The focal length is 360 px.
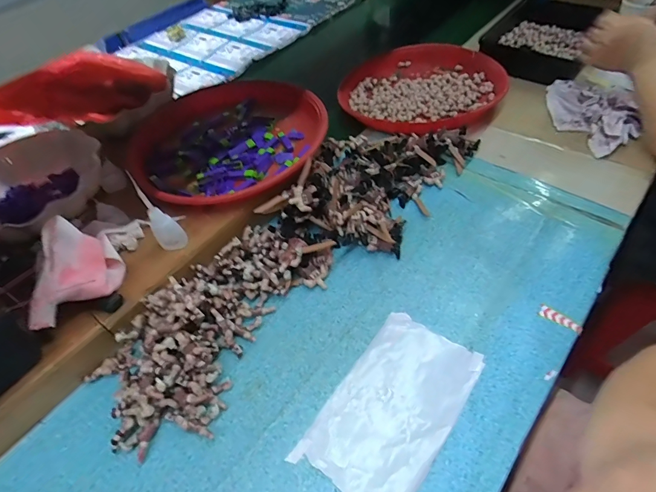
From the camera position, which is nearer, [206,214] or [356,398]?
[356,398]

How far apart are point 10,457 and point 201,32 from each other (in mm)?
1011

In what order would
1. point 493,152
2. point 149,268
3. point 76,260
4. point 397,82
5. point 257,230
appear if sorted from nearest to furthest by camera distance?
point 76,260
point 149,268
point 257,230
point 493,152
point 397,82

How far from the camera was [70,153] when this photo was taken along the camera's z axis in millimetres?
602

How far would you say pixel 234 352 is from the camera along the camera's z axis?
0.442 m

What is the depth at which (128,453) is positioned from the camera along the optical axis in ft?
1.271

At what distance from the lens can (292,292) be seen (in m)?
0.494

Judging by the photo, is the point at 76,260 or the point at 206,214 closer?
the point at 76,260

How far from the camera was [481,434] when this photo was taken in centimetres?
37.6

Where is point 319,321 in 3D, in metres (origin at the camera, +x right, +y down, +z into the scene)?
(-0.011, 0.097, 0.467)

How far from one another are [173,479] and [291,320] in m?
0.206

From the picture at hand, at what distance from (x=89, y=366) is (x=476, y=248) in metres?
0.515

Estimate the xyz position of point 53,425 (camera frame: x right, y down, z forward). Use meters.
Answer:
(-0.313, 0.205, 0.416)

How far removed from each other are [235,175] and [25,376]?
340mm

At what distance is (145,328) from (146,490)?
16.8cm

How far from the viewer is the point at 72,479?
381 millimetres

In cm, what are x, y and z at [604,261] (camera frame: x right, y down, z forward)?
(36.9, 2.1, 48.7)

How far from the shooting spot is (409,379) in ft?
1.355

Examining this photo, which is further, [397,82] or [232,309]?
[397,82]

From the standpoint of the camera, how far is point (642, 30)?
2.064ft

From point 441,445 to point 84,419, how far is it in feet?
1.305

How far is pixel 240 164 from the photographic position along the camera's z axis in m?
0.545

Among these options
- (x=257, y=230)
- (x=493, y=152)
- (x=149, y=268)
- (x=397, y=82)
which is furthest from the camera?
(x=397, y=82)
